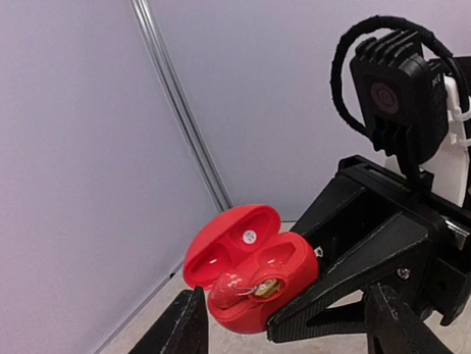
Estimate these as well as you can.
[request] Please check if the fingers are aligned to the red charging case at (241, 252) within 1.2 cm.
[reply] no
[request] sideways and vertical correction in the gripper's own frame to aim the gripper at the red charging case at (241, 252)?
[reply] 1.8 cm to the left, then 2.2 cm down
